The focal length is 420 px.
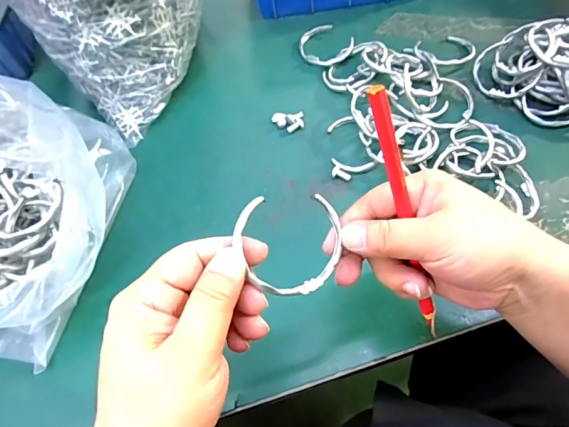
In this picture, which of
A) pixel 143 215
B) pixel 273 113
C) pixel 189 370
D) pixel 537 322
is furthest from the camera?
pixel 273 113

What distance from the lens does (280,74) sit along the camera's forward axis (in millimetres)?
472

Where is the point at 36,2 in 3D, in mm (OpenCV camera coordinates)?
(-214, -182, 378)

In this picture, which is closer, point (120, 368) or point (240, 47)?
point (120, 368)

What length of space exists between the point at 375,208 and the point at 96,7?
0.322 m

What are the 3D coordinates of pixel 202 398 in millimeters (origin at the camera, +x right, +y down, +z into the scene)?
(-35, 78, 181)

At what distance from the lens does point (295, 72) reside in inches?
18.53

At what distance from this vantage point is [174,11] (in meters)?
0.415

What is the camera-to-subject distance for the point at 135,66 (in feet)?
1.410

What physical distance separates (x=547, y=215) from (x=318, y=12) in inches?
13.91

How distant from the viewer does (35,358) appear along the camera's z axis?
0.337 metres

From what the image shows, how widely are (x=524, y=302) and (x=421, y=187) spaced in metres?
0.085

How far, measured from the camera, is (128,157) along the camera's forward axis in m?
0.414

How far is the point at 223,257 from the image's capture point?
0.211 metres

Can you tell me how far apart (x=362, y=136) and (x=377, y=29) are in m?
0.180

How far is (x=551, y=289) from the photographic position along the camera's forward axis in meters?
0.214

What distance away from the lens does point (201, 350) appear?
18.5 cm

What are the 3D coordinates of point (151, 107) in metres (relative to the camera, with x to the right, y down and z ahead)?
(-0.138, -0.111, 0.448)

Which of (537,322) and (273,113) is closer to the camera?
(537,322)

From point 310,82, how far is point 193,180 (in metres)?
0.167

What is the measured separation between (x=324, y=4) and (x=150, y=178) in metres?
0.302

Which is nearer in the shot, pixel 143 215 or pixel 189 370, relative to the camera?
pixel 189 370

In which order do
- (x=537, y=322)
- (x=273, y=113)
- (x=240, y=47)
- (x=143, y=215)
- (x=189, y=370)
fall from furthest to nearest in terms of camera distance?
(x=240, y=47)
(x=273, y=113)
(x=143, y=215)
(x=537, y=322)
(x=189, y=370)
